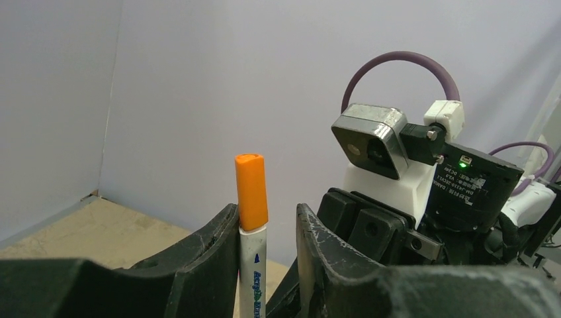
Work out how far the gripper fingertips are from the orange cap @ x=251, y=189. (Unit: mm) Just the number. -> 32
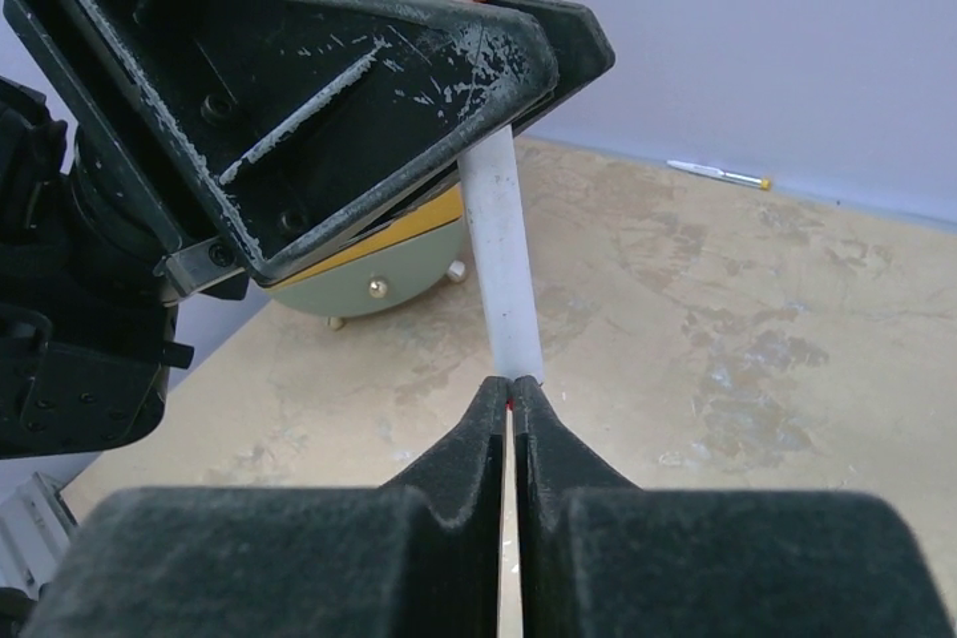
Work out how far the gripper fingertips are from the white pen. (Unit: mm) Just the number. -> 37
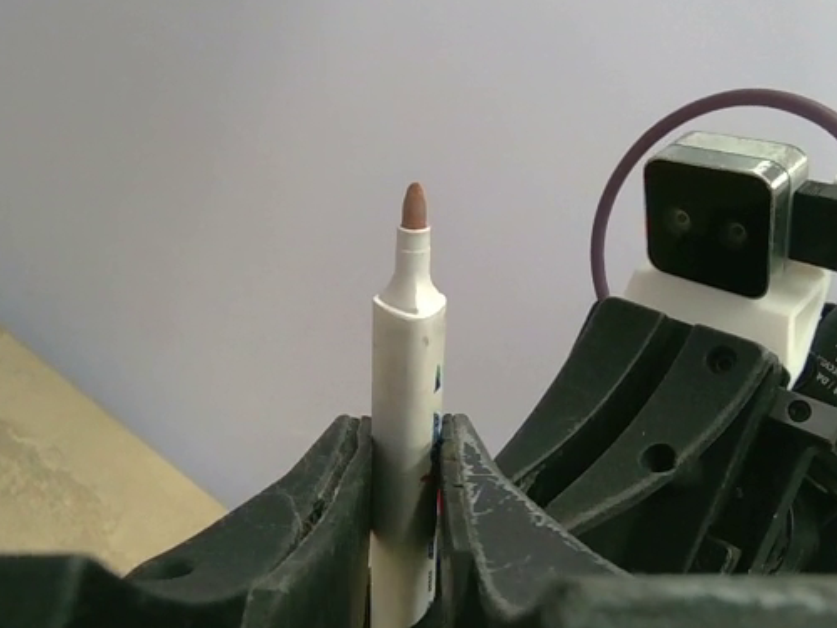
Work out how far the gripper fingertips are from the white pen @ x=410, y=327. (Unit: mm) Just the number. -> 37
